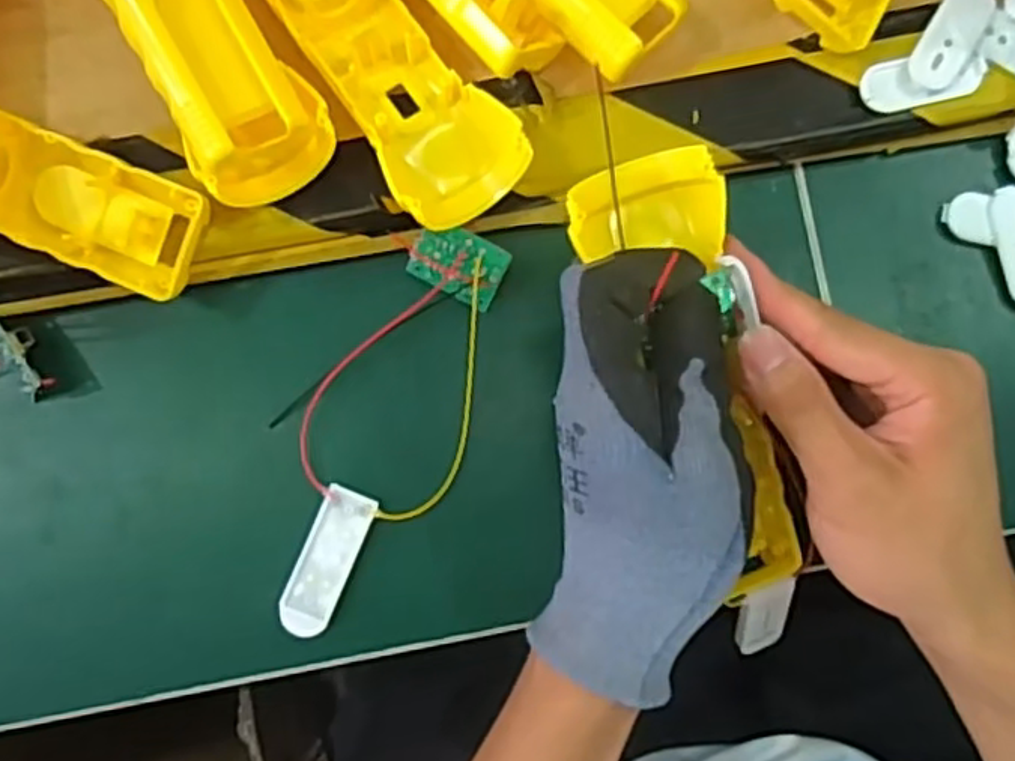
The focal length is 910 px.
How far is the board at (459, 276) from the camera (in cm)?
35.2
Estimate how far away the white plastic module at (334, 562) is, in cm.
35.2
